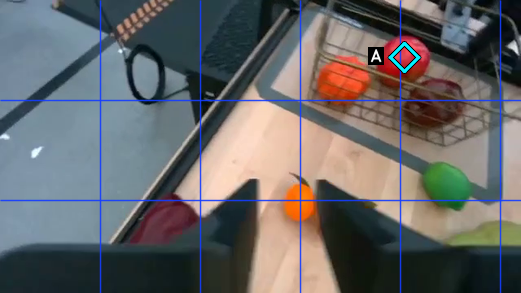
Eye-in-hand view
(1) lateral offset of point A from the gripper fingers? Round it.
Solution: Roughly 22 centimetres to the right for point A.
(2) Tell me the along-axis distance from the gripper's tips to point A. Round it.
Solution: 35 centimetres.
